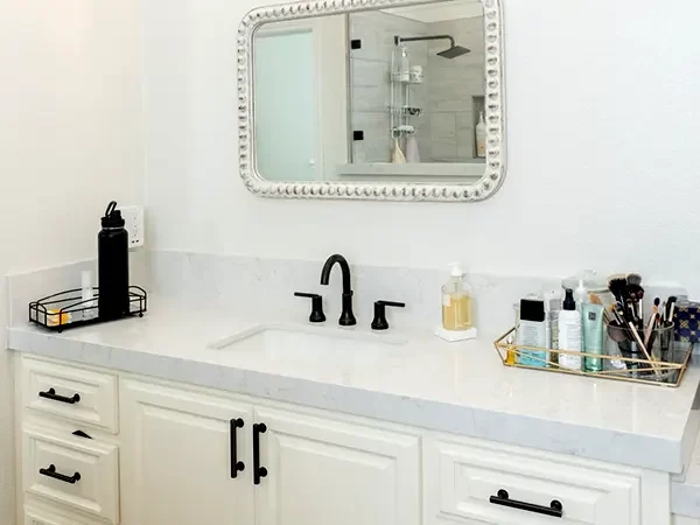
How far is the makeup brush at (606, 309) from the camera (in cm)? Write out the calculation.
Opposite edges: (589, 292), (612, 320)
True span across the view ≈ 7.7 cm
Apparent span = √((612 − 589)² + (320 − 292)²) = 36 px
Focal length ≈ 780 px
Distance from the camera = focal length × true span ÷ apparent span = 780 × 7.7 ÷ 36 = 166.8 cm
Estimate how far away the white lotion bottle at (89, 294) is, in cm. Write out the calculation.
Opposite edges: (88, 270), (89, 318)
True span across the view ≈ 13.6 cm
Apparent span = √((89 − 88)² + (318 − 270)²) = 48 px
Distance from the camera = focal length × true span ÷ apparent span = 780 × 13.6 ÷ 48 = 221.0 cm
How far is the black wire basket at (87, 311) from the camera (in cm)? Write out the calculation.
Opposite edges: (28, 317), (147, 295)
True span across the view ≈ 33.4 cm
Apparent span = √((147 − 28)² + (317 − 295)²) = 121 px
Distance from the camera = focal length × true span ÷ apparent span = 780 × 33.4 ÷ 121 = 215.3 cm
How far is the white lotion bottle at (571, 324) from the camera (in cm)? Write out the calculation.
Opposite edges: (569, 288), (569, 369)
True span across the view ≈ 16.9 cm
Apparent span = 369 − 288 = 81 px
Distance from the camera = focal length × true span ÷ apparent span = 780 × 16.9 ÷ 81 = 162.7 cm
